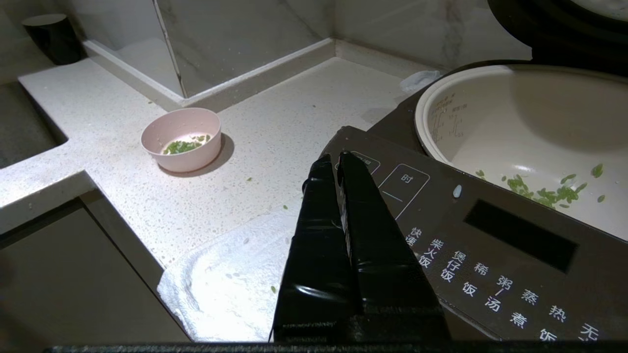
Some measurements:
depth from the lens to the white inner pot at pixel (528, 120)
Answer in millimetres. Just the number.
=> 344
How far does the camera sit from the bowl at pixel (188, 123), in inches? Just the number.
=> 20.6
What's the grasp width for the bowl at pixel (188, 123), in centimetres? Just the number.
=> 11.4
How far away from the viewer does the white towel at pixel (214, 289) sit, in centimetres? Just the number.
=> 32.9
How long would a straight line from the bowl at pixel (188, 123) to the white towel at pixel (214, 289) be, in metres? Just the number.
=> 0.305
